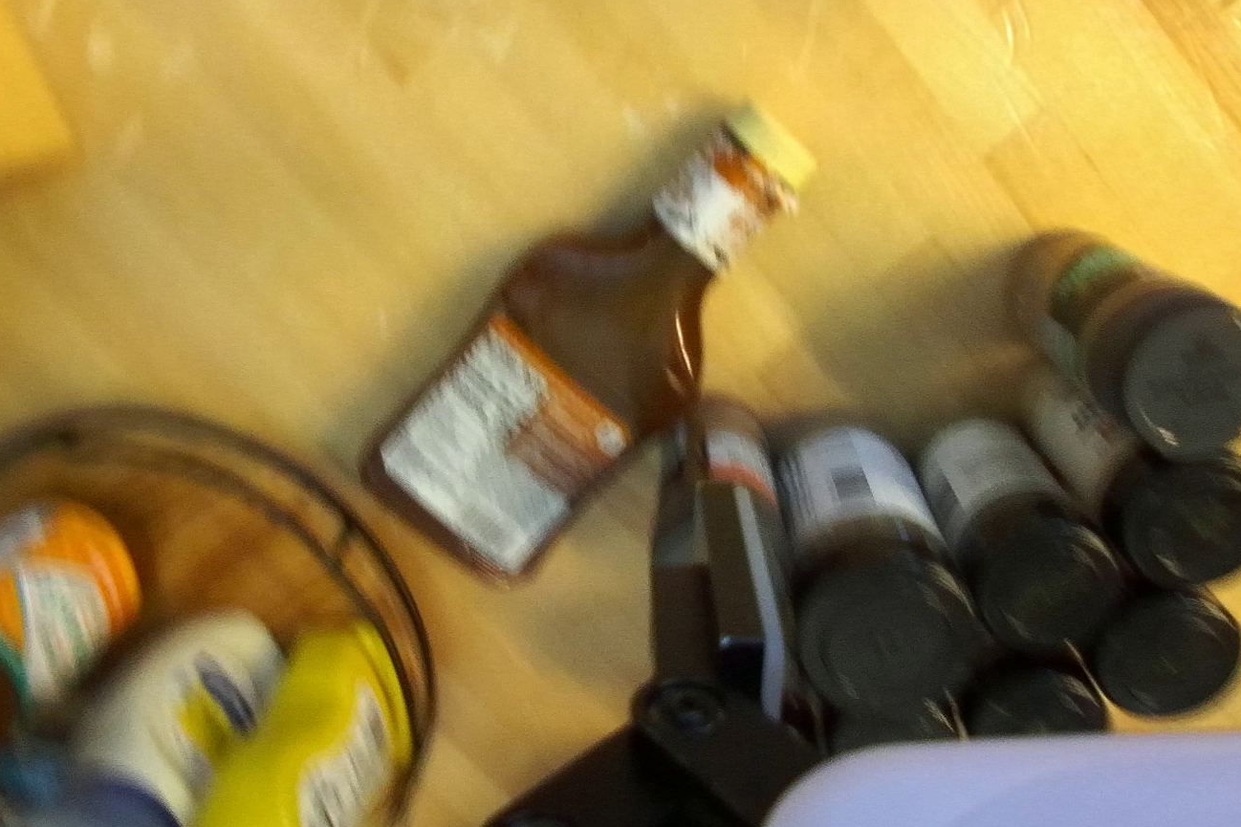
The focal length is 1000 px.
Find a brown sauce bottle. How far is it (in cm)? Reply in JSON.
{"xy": [569, 379], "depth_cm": 35.1}
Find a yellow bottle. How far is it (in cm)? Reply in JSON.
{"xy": [301, 788], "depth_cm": 35.5}
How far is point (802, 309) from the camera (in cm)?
38.9
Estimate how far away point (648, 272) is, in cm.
34.6
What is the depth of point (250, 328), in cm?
41.1
